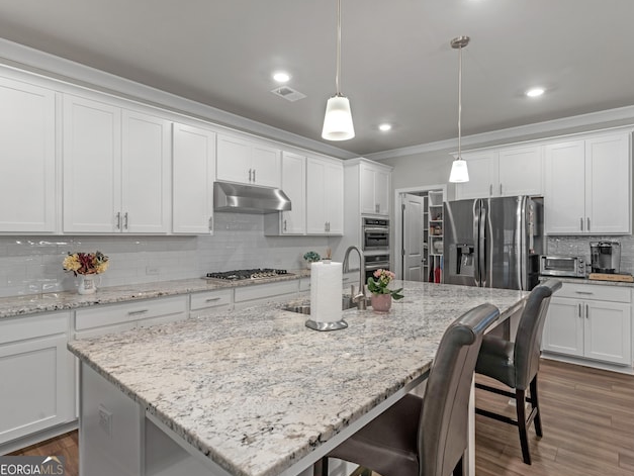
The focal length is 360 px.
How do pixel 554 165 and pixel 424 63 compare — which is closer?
pixel 424 63

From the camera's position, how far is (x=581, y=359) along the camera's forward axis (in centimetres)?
379

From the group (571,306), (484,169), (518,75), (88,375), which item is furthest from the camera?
(484,169)

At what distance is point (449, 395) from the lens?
114 cm

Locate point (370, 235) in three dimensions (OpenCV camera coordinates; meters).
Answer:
(0.75, -0.03, 5.12)

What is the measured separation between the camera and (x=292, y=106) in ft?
12.6

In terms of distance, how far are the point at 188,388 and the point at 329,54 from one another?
255 centimetres

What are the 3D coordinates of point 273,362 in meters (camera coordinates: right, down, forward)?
(-0.15, 0.42, 1.23)

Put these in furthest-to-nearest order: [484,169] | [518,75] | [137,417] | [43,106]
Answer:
[484,169], [518,75], [43,106], [137,417]

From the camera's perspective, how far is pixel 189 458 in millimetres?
1228

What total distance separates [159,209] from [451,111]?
318cm

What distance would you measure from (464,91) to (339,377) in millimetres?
3257

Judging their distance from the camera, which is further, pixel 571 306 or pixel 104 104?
pixel 571 306

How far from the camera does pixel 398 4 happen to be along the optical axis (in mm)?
2174

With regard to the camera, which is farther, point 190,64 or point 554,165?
point 554,165

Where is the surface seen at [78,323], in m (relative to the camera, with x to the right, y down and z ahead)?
(-1.60, 0.58, 2.44)

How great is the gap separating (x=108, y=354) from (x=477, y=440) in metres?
2.28

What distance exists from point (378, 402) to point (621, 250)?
14.2 ft

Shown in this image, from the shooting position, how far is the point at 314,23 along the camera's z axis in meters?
2.36

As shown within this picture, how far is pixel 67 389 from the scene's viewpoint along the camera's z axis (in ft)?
7.89

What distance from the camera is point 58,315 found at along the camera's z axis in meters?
2.35

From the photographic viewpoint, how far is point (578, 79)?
3.20 meters

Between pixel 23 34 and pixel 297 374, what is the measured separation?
117 inches
